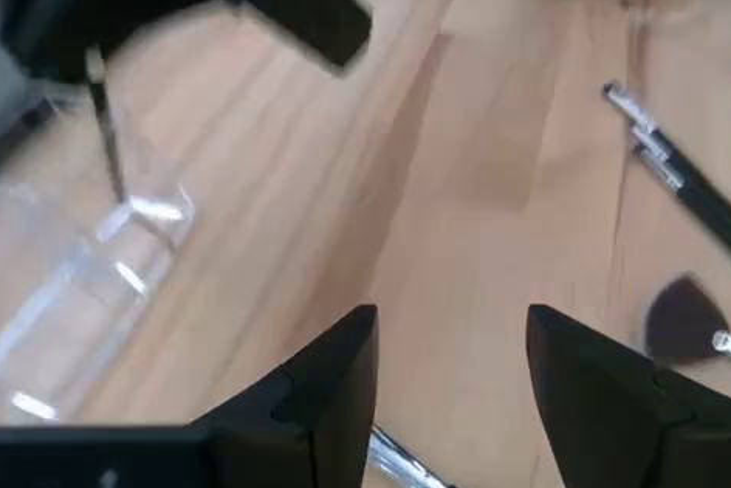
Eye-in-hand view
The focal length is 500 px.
distance camera to the silver-ferruled brush at (414, 473) ... 19.5 centimetres.
the fan brush at (680, 321) horizontal side vs hand ... Right.
Image vertical correction to aim the fingers at the silver-ferruled brush at (414, 473) ... Down.
the fan brush at (680, 321) depth estimate ... 22.0 centimetres.
fingertip-to-silver-ferruled brush at (414, 473) lateral offset ... 0.9 centimetres left.
